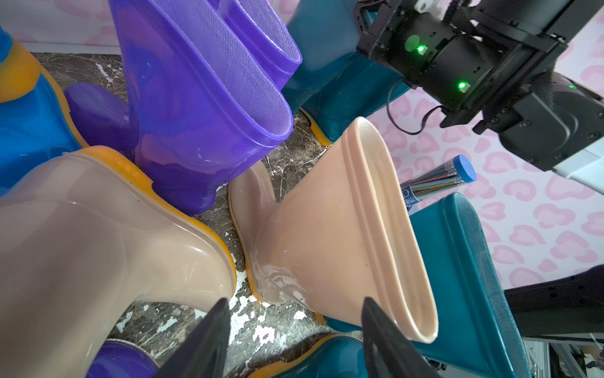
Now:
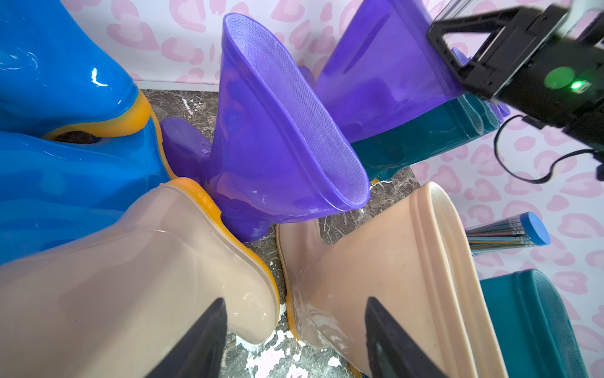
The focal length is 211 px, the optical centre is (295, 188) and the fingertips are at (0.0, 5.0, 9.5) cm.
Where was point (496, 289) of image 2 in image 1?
[427, 214]
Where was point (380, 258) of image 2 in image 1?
[318, 199]
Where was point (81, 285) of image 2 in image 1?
out of view
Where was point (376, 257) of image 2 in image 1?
[316, 199]
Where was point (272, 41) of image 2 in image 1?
out of view
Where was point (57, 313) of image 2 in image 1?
out of view
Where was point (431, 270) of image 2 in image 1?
[361, 198]
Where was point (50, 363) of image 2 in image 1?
out of view
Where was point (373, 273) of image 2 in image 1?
[314, 215]
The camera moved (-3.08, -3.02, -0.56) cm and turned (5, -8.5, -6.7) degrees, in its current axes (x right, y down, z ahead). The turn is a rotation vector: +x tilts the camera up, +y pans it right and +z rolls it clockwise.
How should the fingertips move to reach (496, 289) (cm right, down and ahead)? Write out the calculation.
In image 1: (427, 214)
Lens distortion: small, but non-square pixels can throw off triangulation
Depth by eye ~ 22.9 cm
Right of the camera ~ 22.0 cm
Down from the camera ~ 10.3 cm
Offset = (right, down, depth) - fingertips = (22.0, 10.3, 22.9) - (0.0, 5.0, 9.5) = (22.0, 5.3, 13.4) cm
Between the fingers? no
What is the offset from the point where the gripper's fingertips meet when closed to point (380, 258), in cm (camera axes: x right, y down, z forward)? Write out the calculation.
In image 1: (318, 199)
Lens distortion: small, but non-square pixels can throw off triangulation
Depth by eye ~ 20.3 cm
Right of the camera ~ 8.2 cm
Down from the camera ~ 6.3 cm
Offset = (right, down, depth) - fingertips = (8.2, 6.3, 20.3) - (0.0, 5.0, 9.5) = (8.2, 1.3, 10.8) cm
Between the fingers? no
